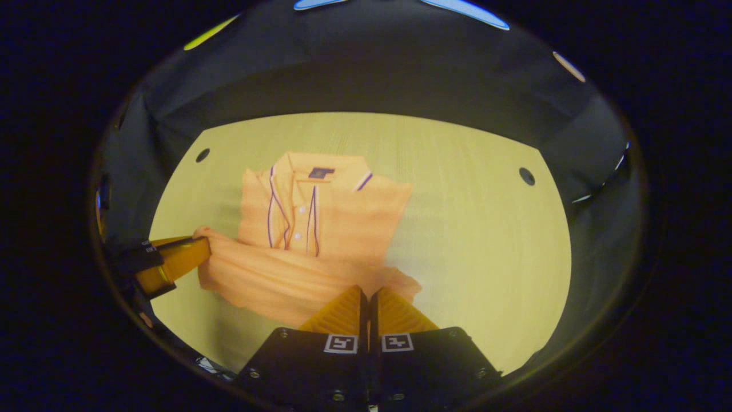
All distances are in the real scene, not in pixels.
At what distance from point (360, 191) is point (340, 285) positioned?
6.54 inches

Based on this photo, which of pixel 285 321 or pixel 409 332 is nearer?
pixel 409 332

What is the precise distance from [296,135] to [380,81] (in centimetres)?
23.0

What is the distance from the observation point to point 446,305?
210 mm

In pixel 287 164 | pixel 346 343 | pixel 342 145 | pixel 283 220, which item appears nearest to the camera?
pixel 346 343

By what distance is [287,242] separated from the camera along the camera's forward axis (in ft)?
0.81

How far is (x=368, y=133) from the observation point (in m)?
0.36

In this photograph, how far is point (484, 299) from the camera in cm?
20.6

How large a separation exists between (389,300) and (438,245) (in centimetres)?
16.2

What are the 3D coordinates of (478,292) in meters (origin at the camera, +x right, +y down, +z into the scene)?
(0.168, 0.139, 0.213)

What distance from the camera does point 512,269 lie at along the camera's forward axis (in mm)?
223

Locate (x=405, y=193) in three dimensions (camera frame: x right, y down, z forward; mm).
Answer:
(63, -32, 290)

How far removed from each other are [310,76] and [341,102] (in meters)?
0.11

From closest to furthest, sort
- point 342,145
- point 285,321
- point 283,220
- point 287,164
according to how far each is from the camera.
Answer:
1. point 285,321
2. point 283,220
3. point 287,164
4. point 342,145

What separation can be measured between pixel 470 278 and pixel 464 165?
0.25 meters

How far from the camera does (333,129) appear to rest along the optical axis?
37.2 centimetres

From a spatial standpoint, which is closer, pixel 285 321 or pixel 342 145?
pixel 285 321

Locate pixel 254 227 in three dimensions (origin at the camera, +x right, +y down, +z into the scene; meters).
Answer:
(-0.181, 0.031, 0.255)

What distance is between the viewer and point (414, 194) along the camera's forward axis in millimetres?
295

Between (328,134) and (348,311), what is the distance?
379 millimetres

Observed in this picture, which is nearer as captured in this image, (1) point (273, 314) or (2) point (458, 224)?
(1) point (273, 314)

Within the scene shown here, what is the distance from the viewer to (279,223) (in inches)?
10.20

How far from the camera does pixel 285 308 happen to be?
0.602 ft
